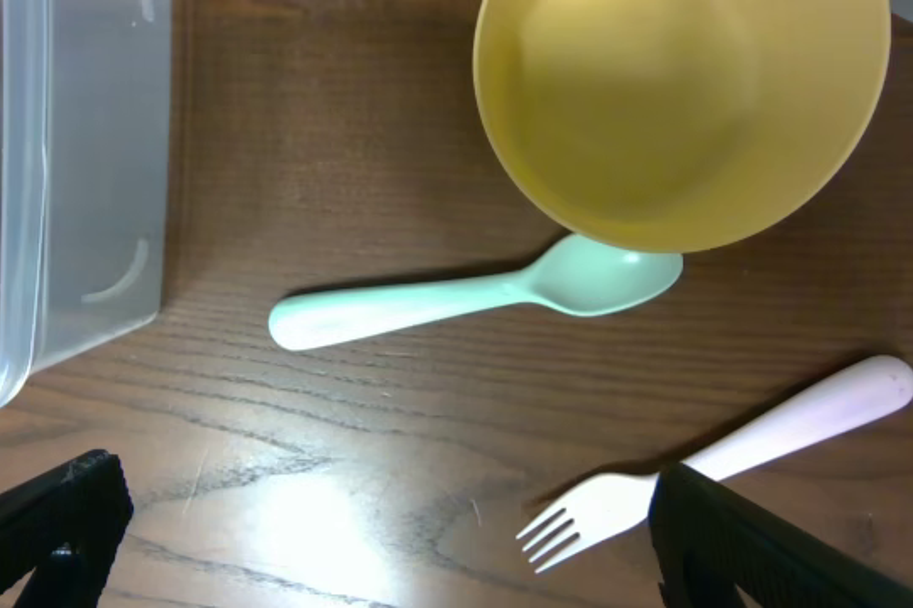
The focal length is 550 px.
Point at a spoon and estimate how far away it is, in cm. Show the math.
Pixel: (590, 279)
Edge pixels: (272, 311), (682, 264)
Apparent size = sqrt((682 - 272)**2 + (311 - 264)**2) = 413 px
Actual size ~ 16.0 cm
Depth = focal length * actual size / apparent size = 550 * 16.0 / 413 = 21.3 cm
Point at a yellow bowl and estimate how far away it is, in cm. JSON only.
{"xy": [677, 110], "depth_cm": 20.5}
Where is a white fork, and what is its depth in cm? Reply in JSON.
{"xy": [864, 390], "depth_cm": 20.5}
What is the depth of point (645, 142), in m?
0.208
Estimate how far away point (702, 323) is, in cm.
21.4
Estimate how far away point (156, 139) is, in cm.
22.8
